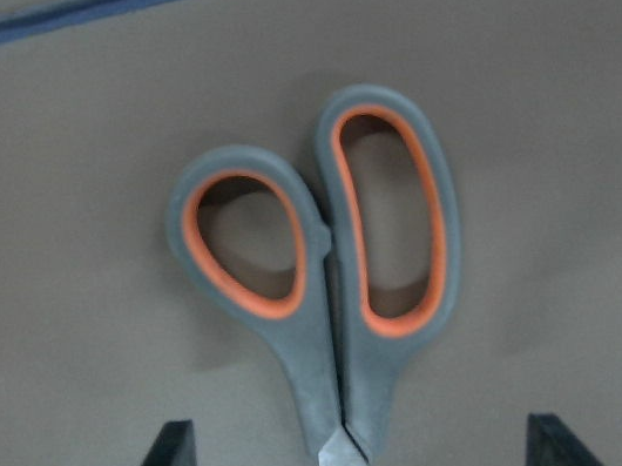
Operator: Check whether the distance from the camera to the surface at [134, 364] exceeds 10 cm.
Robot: yes
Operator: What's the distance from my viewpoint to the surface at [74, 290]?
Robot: 15.8 cm.
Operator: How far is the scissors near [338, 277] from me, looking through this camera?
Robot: 15.6 cm from the camera.
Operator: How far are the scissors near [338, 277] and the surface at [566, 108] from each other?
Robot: It comes to 8.0 cm.
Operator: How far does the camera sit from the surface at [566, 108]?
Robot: Its depth is about 15.1 cm.
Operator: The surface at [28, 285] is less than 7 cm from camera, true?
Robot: no
